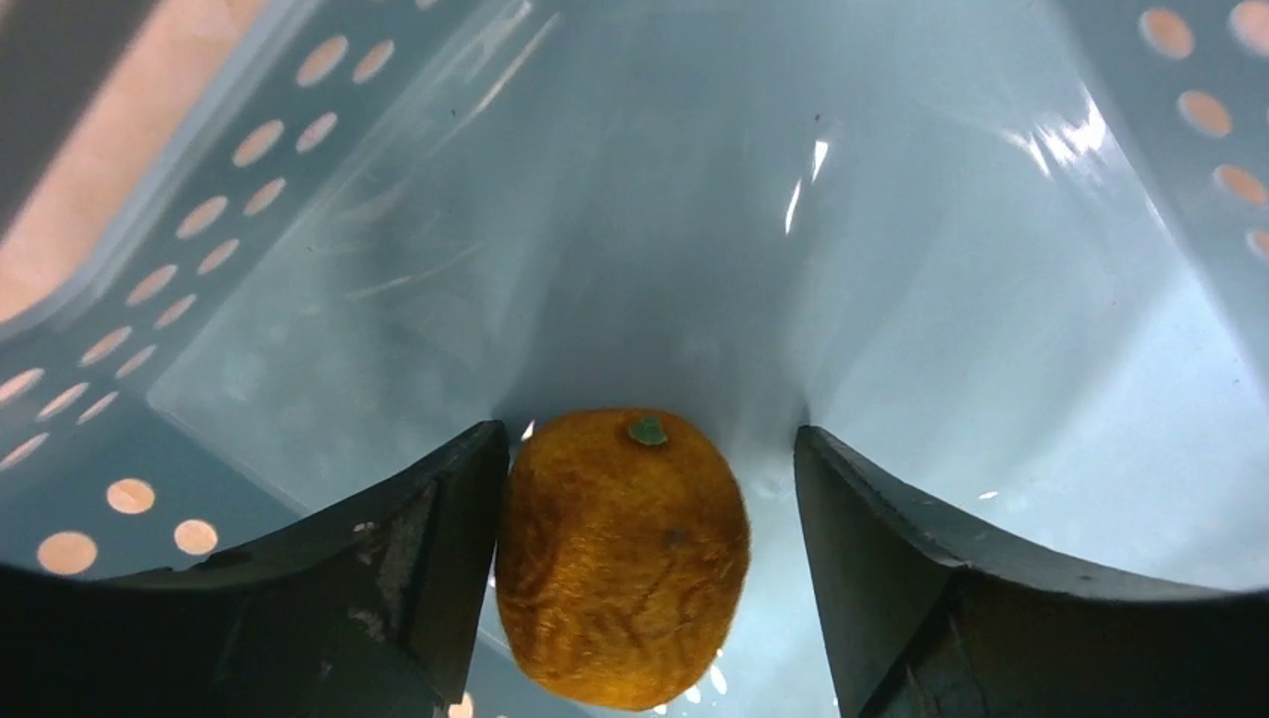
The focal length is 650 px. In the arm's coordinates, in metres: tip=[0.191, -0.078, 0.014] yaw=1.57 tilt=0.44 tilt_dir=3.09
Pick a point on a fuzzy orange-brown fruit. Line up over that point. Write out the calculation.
Fuzzy orange-brown fruit: pixel (623, 534)
Where the gripper would land: (645, 443)
Error right in the picture: about -0.005 m
Error up in the picture: about 0.001 m
Picture right, in the arm's axes = (cos(yaw), sin(yaw)) = (cos(1.57), sin(1.57)) = (0.001, 1.000)
Picture up, in the arm's axes = (-sin(yaw), cos(yaw)) = (-1.000, 0.001)
Move = error right * picture right + error up * picture up = -0.005 * (0.001, 1.000) + 0.001 * (-1.000, 0.001) = (-0.001, -0.005) m
New position = tip + move = (0.191, -0.078) + (-0.001, -0.005) = (0.190, -0.083) m
Length of the move = sqrt((-0.001)^2 + (-0.005)^2) = 0.005 m
Lined up before the move (within 0.02 m)? 0.005 < 0.02, so yes
